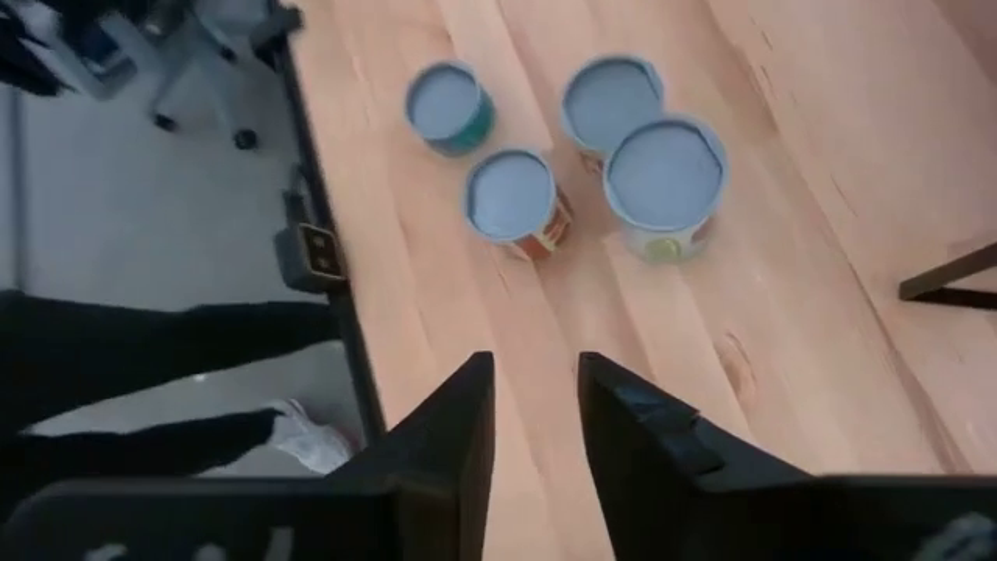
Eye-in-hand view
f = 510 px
Which would be the incorrect pick if the instruction was 'take the one on the right in this view', the blue-grey-topped can located at (447,102) or the grey-topped can located at (614,92)?
A: the grey-topped can
B: the blue-grey-topped can
-> B
Suppose a check flags an error unless the blue-grey-topped can located at (447,102) sits left of the gripper from the camera's view. Would the check pass?
A: no
B: yes
-> B
